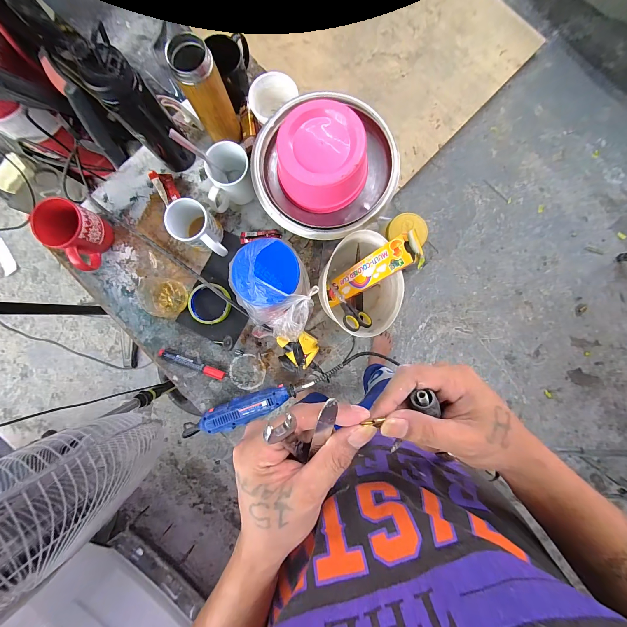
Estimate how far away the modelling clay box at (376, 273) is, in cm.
50.3
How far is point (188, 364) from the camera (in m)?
0.601
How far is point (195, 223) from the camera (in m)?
0.529
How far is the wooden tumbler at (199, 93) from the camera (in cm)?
50.8
